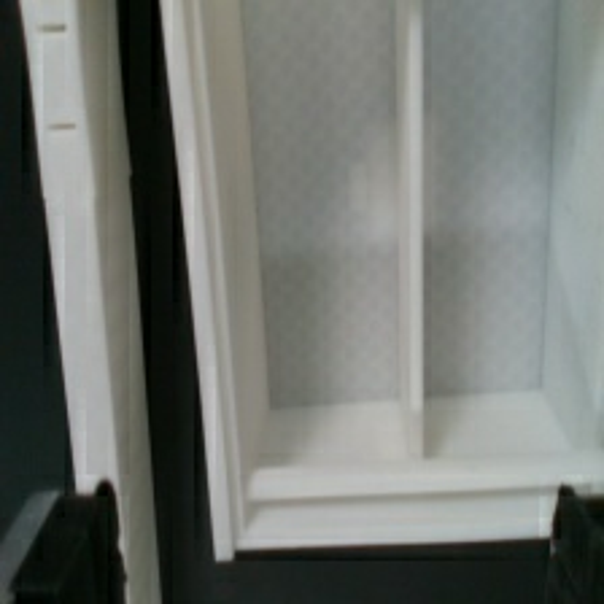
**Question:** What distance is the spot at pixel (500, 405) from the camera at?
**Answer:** Depth: 7.4 in.

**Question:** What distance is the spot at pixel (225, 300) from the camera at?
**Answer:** Depth: 5.4 in.

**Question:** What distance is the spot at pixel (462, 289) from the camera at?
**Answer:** Depth: 7.4 in.

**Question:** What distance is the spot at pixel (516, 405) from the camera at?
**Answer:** Depth: 7.4 in.

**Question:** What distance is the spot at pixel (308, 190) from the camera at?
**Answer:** Depth: 7.3 in.

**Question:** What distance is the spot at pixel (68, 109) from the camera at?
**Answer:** Depth: 6.2 in.

